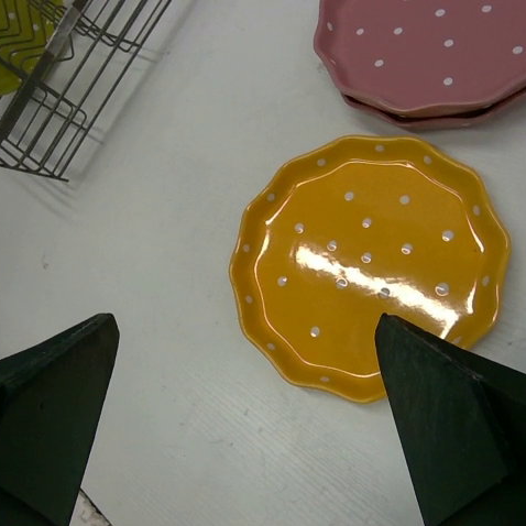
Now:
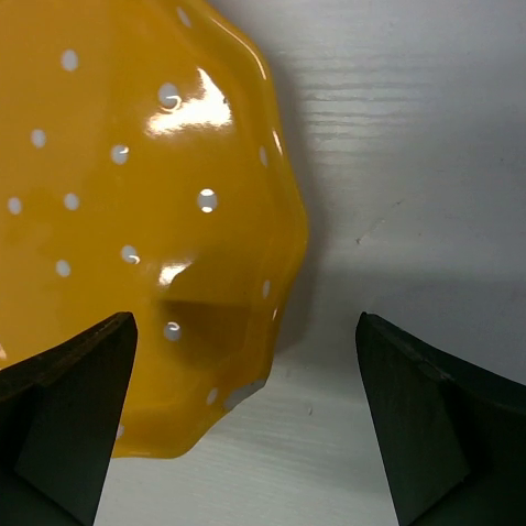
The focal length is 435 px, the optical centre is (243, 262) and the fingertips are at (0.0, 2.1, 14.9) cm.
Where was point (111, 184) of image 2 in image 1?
[394, 260]
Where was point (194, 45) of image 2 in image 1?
[473, 224]
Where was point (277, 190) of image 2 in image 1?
[485, 299]
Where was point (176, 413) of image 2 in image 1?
[363, 382]
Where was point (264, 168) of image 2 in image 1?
[482, 286]
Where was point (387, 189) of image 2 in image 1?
out of view
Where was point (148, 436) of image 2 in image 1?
[345, 387]
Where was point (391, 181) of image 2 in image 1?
out of view
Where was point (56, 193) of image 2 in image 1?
[361, 250]
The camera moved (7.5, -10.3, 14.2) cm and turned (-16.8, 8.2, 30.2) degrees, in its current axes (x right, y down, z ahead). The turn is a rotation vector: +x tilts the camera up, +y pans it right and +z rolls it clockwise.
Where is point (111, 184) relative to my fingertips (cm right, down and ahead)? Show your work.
Same point in image 1: (394, 260)
Lens distortion: small
With the camera's turn undone = (394, 260) rotated by (16.8, -8.2, -30.2) degrees = (282, 73)
Disparity in x = 282 - 111 = 171 px
Pixels from centre = 282 - 243 = 39 px
Depth = (focal length * move right - pixels from centre * move ahead) / disparity = (435 * 7.5 - 39 * 14.2) / 171 = (3262.5 - 553.8) / 171 = 2708.7 / 171 = 15.8 cm
Right of the camera = (x - centre x) * depth / focal length = (111 - 243) * 15.8 / 435 = -4.8 cm
Down from the camera = (y - centre y) * depth / focal length = (184 - 262) * 15.8 / 435 = -2.8 cm
Offset = (right, down, depth) - fingertips = (-4.8, -2.8, 15.8) - (0.0, 2.1, 14.9) = (-4.8, -4.9, 0.9) cm
Between the fingers? no
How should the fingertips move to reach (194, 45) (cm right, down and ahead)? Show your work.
Same point in image 1: (473, 224)
Lens distortion: small
With the camera's turn undone = (473, 224) rotated by (16.8, -8.2, -30.2) degrees = (335, -4)
Disparity in x = 335 - 194 = 141 px
Pixels from centre = 335 - 243 = 92 px
Depth = (focal length * move right - pixels from centre * move ahead) / disparity = (435 * 7.5 - 92 * 14.2) / 141 = (3262.5 - 1306.4) / 141 = 1956.1 / 141 = 13.9 cm
Right of the camera = (x - centre x) * depth / focal length = (194 - 243) * 13.9 / 435 = -1.6 cm
Down from the camera = (y - centre y) * depth / focal length = (45 - 262) * 13.9 / 435 = -6.9 cm
Offset = (right, down, depth) - fingertips = (-1.6, -6.9, 13.9) - (0.0, 2.1, 14.9) = (-1.6, -9.0, -1.0) cm
Between the fingers? no
